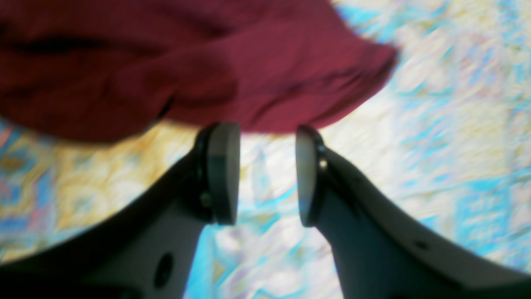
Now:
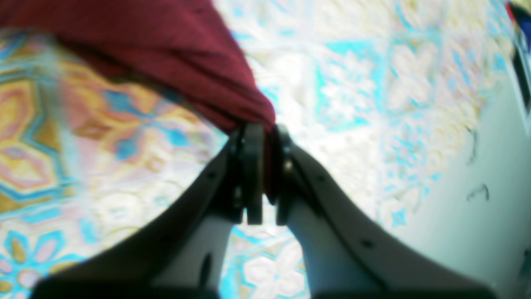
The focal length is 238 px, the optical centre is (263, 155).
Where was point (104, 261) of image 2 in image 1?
on the gripper
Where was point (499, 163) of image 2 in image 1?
out of view
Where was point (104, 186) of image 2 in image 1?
[315, 292]
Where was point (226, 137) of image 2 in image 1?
hidden
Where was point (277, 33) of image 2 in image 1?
[438, 176]
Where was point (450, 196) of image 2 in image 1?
out of view
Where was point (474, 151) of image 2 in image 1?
out of view
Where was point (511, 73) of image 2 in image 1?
out of view
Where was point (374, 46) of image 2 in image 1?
[502, 181]
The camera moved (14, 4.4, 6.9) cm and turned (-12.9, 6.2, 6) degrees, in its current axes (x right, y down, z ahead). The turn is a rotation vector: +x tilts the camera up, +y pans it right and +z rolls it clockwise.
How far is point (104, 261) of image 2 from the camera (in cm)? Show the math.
In image 1: it moves with the camera, so can't triangulate
Estimated depth ≈ 4.9 cm
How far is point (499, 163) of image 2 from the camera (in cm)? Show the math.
In image 1: out of view, so can't triangulate
Estimated depth ≈ 39.7 cm
